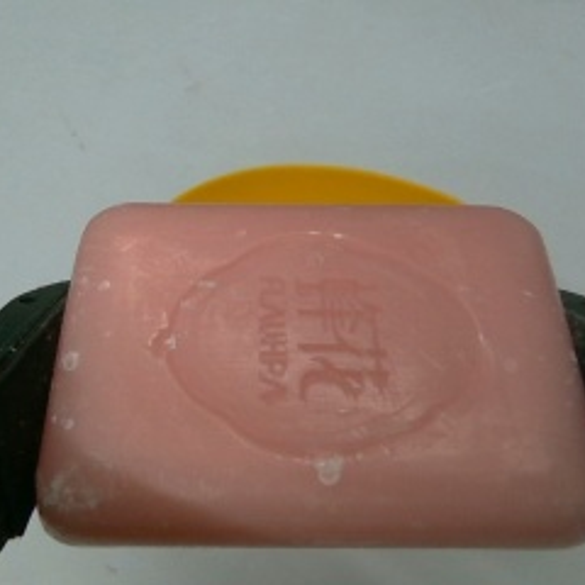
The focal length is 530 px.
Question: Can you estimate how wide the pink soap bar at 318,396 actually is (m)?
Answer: 0.049 m.

